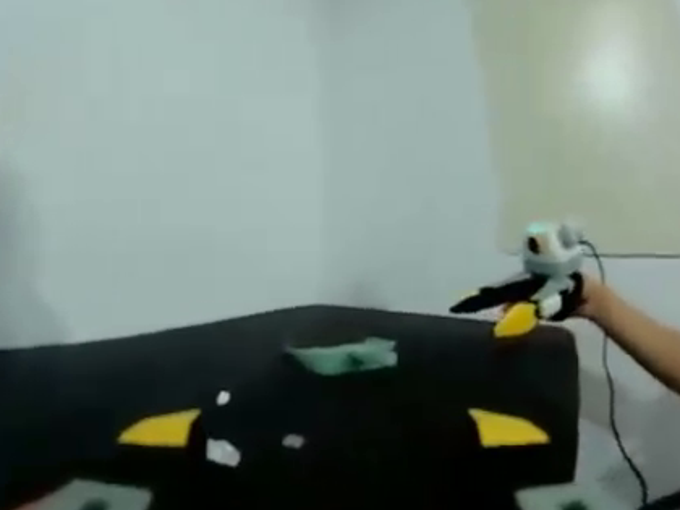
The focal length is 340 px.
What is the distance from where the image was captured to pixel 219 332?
612 mm

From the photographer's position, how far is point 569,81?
0.553 metres

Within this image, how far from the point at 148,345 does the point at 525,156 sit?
832 millimetres

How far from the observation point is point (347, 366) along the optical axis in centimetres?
41.1

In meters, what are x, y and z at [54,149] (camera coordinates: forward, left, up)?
(0.417, 0.501, 0.185)

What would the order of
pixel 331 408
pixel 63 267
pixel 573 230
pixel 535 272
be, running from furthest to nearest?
pixel 63 267, pixel 535 272, pixel 573 230, pixel 331 408

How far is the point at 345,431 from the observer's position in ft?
0.896

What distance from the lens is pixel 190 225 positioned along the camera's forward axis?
665 millimetres

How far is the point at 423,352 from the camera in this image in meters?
0.505

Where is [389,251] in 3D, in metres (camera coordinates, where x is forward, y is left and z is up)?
(0.870, -0.127, 0.008)

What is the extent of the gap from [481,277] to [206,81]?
0.777 metres

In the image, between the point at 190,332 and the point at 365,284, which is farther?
the point at 365,284

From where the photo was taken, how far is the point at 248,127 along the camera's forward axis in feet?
2.534

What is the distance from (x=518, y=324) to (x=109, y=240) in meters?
0.658

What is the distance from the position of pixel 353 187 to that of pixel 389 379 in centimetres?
63.0

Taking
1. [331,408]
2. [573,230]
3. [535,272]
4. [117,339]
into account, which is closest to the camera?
[331,408]

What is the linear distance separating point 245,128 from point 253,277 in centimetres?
36.5

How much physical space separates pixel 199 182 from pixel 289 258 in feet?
1.058

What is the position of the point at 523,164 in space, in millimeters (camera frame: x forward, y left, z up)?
(650, -404, 198)

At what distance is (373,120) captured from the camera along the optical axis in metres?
0.875

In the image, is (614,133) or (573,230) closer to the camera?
(573,230)

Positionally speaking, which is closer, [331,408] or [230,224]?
[331,408]

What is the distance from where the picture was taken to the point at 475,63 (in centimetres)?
68.9
